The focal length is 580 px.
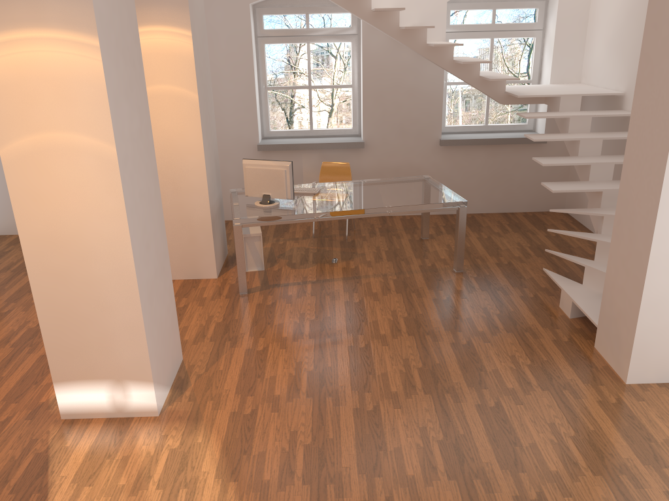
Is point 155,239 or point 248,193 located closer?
point 155,239

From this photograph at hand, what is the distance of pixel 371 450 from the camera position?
11.2ft

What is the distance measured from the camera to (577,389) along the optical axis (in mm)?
3937

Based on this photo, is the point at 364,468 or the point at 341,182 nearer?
the point at 364,468

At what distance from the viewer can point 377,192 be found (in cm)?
595

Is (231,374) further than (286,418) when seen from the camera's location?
Yes

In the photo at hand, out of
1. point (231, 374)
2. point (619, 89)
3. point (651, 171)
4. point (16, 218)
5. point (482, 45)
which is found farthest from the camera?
point (482, 45)

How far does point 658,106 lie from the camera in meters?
3.50

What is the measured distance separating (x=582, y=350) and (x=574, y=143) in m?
2.32

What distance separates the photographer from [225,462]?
3344 mm

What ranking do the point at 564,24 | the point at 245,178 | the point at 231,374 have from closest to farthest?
1. the point at 231,374
2. the point at 245,178
3. the point at 564,24

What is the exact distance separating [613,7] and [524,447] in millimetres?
5077

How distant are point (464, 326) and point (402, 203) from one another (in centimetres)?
137

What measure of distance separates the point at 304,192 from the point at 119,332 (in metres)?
2.82

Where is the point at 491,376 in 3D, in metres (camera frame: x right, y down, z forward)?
(1.11, 0.89, 4.10)

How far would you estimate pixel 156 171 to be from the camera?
12.7 feet

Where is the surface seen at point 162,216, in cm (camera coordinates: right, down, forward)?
(-118, -24, 398)

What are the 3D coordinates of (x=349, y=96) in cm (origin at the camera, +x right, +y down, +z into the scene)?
(23, -243, 914)

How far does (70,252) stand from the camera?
3350mm

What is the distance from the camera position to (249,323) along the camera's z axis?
4.92 m

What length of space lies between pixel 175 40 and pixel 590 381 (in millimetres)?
4304

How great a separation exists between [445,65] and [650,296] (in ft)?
11.8

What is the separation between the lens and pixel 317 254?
6.40 meters
